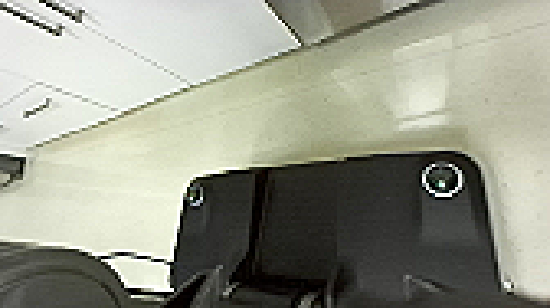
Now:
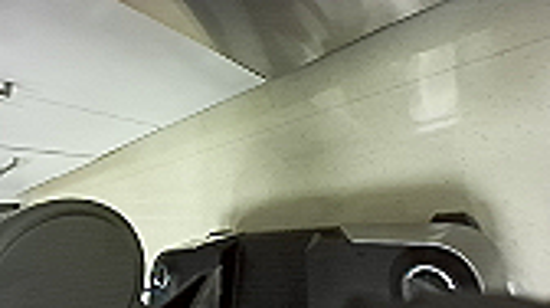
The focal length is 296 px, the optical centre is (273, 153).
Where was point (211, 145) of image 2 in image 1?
[236, 106]
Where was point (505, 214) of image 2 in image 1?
[497, 164]
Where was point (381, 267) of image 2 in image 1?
[400, 172]
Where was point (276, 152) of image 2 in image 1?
[299, 112]
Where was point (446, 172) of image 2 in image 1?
[451, 130]
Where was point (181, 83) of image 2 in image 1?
[227, 36]
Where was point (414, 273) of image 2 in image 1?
[428, 169]
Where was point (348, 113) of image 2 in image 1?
[369, 80]
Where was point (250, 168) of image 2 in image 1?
[273, 126]
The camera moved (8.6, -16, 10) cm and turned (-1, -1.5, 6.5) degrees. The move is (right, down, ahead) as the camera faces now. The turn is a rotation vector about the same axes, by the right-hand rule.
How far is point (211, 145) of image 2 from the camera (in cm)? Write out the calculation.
In image 1: (236, 106)
Lens distortion: small
With the camera's turn undone = (236, 106) rotated by (1, 1.5, -6.5) degrees = (238, 105)
Disparity in y = 105 - 145 = -40 px
Pixels from centre = 105 - 153 = -48 px
Depth = (focal length * move down - pixels from centre * move ahead) / disparity = (296 * (-16) - (-48) * 10) / (-40) = (-4736 - (-480)) / (-40) = -4256 / (-40) = 106.4 cm
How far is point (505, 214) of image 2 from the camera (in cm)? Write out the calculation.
In image 1: (497, 164)
Lens distortion: small
With the camera's turn undone = (497, 164) rotated by (1, 1.5, -6.5) degrees = (509, 133)
Disparity in y = 133 - 214 = -81 px
Pixels from centre = 133 - 153 = -20 px
Depth = (focal length * move down - pixels from centre * move ahead) / disparity = (296 * (-16) - (-20) * 10) / (-81) = (-4736 - (-200)) / (-81) = -4536 / (-81) = 56.0 cm
